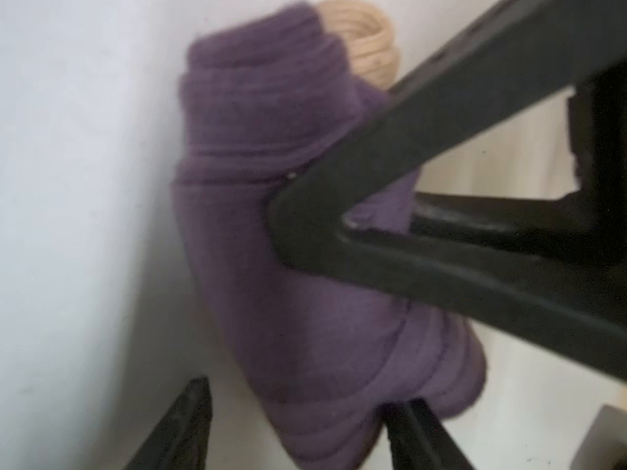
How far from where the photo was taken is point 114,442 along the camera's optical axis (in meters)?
0.092

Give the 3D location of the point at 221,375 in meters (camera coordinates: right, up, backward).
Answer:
(-0.027, -0.038, -0.109)

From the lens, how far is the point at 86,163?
7.4 cm

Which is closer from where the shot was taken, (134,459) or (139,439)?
(134,459)

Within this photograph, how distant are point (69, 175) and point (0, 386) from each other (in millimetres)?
43

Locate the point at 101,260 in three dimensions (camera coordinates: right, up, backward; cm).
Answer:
(-4.9, -0.5, -8.1)

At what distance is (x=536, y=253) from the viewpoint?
0.079m

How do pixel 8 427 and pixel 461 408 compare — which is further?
pixel 461 408

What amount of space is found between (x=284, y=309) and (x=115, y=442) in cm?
5.6

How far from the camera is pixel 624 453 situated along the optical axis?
10.8cm

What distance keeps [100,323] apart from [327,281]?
55 mm

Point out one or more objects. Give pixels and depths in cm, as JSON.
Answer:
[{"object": "purple roll", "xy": [240, 253], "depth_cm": 7.8}]

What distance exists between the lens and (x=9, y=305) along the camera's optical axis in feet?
0.236

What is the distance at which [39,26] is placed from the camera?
0.064 meters

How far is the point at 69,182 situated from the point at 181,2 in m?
0.047

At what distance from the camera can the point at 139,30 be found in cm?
7.4

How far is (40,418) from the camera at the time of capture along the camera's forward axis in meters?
0.081
